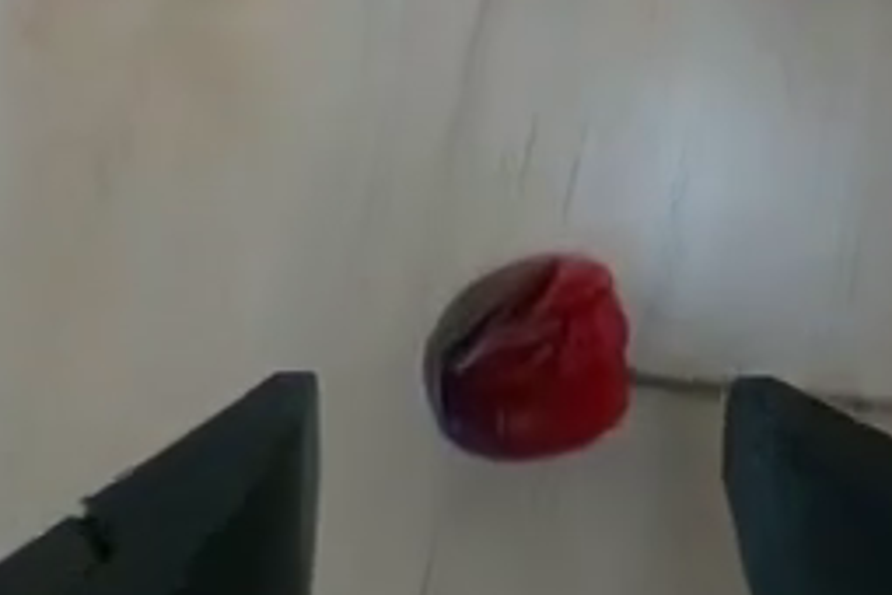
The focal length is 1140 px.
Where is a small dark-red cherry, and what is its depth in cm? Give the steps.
Position in the image: (526, 355)
Edges: (424, 380), (626, 339)
Apparent size = √((626 − 424)² + (380 − 339)²) = 206 px
True size ≈ 2.0 cm
Distance = focal length × true size ÷ apparent size = 1140 × 2.0 ÷ 206 = 11.1 cm
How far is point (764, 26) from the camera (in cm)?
12.7
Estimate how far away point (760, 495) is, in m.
0.096
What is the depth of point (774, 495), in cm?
9.4
